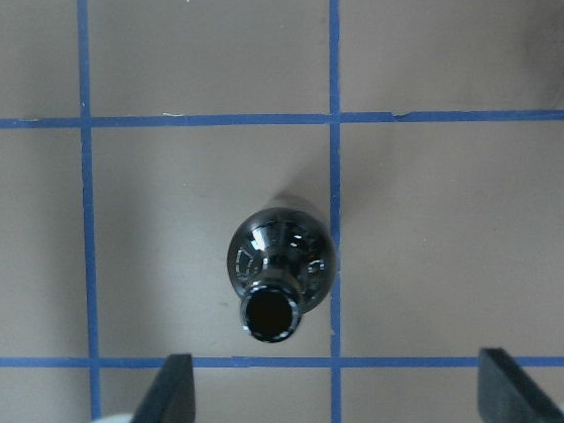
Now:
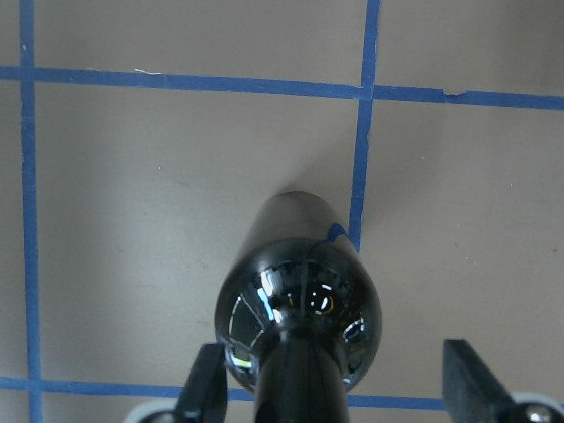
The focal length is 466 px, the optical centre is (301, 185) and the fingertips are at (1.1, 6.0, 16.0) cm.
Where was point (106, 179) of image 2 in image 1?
[144, 196]
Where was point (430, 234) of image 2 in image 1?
[393, 223]
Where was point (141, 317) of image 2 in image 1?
[175, 302]
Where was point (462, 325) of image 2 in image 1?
[428, 295]
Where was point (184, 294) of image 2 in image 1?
[207, 281]
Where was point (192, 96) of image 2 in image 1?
[205, 130]
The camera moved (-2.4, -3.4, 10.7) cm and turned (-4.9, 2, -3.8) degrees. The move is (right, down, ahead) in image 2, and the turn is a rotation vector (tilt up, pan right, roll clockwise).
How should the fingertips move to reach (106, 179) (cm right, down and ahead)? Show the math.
In image 1: (144, 196)
Lens distortion: small
With the camera's turn undone = (144, 196) rotated by (4.9, -2, 3.8) degrees = (126, 145)
Shift in y = 145 - 179 = -34 px
Pixels from centre = 145 - 185 = -40 px
Depth = (focal length * move down - pixels from centre * move ahead) / shift = (466 * (-3.4) - (-40) * 10.7) / (-34) = (-1584.4 - (-428)) / (-34) = -1156.4 / (-34) = 34.0 cm
Right of the camera = (x - centre x) * depth / focal length = (106 - 301) * 34.0 / 466 = -14.2 cm
Down from the camera = (y - centre y) * depth / focal length = (179 - 185) * 34.0 / 466 = -0.4 cm
Offset = (right, down, depth) - fingertips = (-14.2, -0.4, 34.0) - (1.1, 6.0, 16.0) = (-15.3, -6.4, 18.0) cm
Is that point where the fingertips would close? no
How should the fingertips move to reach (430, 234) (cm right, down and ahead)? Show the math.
In image 1: (393, 223)
Lens distortion: small
With the camera's turn undone = (393, 223) rotated by (4.9, -2, 3.8) degrees = (375, 188)
Shift in x = 375 - 430 = -55 px
Pixels from centre = 375 - 301 = 74 px
Depth = (focal length * move right - pixels from centre * move ahead) / shift = (466 * (-2.4) - 74 * 10.7) / (-55) = (-1118.4 - 791.8) / (-55) = -1910.2 / (-55) = 34.7 cm
Right of the camera = (x - centre x) * depth / focal length = (430 - 301) * 34.7 / 466 = 9.6 cm
Down from the camera = (y - centre y) * depth / focal length = (234 - 185) * 34.7 / 466 = 3.6 cm
Offset = (right, down, depth) - fingertips = (9.6, 3.6, 34.7) - (1.1, 6.0, 16.0) = (8.5, -2.4, 18.7) cm
Is that point where the fingertips would close? no
